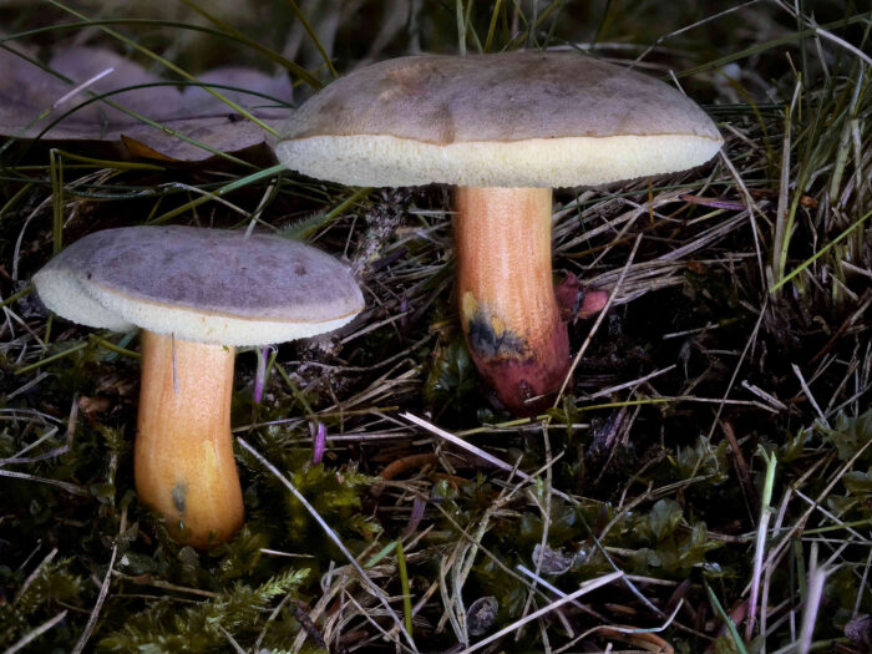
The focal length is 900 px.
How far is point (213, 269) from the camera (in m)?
0.14
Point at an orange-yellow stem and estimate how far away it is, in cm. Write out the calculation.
Position in the image: (510, 294)
Edges: (495, 189), (530, 414)
Size in the image = √((530 − 495)² + (414 − 189)²) = 228 px
Actual size ≈ 4.4 cm
Distance = focal length × actual size ÷ size in the image = 900 × 4.4 ÷ 228 = 17.4 cm
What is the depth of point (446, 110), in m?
0.14
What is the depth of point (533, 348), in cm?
17.7
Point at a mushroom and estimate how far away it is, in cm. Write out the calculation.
Position in the image: (501, 172)
Edges: (314, 97), (695, 165)
Size in the image = √((695 − 314)² + (165 − 97)²) = 387 px
Actual size ≈ 6.2 cm
Distance = focal length × actual size ÷ size in the image = 900 × 6.2 ÷ 387 = 14.4 cm
